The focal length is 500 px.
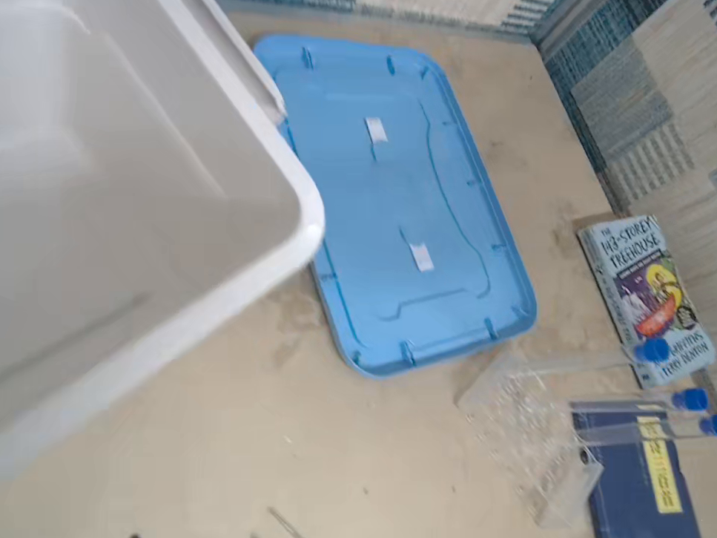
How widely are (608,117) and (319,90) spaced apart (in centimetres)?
48.0

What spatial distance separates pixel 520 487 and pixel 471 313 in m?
0.159

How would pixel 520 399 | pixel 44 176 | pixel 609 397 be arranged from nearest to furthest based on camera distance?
pixel 44 176 < pixel 520 399 < pixel 609 397

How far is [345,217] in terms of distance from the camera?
47.3 cm

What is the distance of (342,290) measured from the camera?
441 millimetres

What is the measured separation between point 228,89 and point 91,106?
0.144 meters

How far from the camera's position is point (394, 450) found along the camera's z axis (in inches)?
16.22

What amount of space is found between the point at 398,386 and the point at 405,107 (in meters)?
0.300

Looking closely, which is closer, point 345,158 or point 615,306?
point 345,158

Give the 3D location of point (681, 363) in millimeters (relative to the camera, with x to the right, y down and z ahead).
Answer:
(396, 109, 599)

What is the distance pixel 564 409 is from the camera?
1.654 ft

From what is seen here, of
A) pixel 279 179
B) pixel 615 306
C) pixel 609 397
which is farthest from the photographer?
pixel 615 306

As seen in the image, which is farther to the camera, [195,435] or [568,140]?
[568,140]

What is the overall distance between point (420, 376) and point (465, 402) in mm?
51

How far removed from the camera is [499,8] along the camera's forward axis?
0.725 m

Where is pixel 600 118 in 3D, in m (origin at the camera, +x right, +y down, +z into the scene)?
(0.370, -0.213, 0.768)

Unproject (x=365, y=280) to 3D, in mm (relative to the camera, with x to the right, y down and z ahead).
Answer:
(6, 11, 456)

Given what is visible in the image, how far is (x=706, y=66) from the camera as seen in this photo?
2.093 feet

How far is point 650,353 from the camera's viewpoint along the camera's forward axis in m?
0.582

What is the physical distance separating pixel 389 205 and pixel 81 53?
0.925 ft

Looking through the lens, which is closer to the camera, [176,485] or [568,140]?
[176,485]

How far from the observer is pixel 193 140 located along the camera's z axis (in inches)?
11.57

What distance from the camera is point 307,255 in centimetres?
24.1
